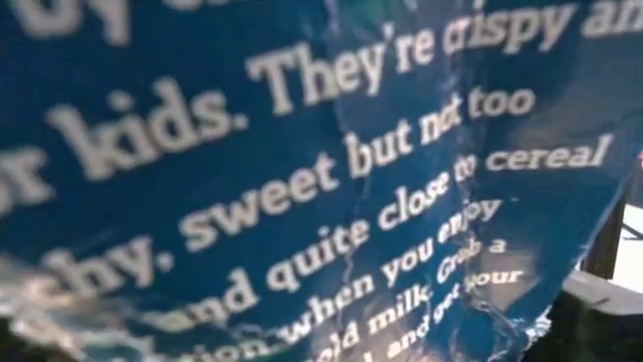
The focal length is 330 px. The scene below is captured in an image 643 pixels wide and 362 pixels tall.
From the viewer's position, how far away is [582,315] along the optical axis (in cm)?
6.0

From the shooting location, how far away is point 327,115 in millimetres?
49

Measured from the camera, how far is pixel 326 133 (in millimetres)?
50
